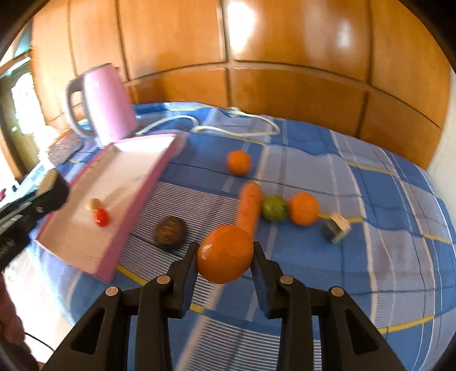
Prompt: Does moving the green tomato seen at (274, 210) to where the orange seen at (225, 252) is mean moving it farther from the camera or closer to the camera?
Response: closer

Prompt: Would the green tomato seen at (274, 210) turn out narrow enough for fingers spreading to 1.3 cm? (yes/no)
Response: no

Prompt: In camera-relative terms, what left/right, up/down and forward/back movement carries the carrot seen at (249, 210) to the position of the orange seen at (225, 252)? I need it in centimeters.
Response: left 2.8 cm, down 1.7 cm and back 10.4 cm

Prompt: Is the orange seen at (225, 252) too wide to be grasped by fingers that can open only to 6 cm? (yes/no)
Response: no

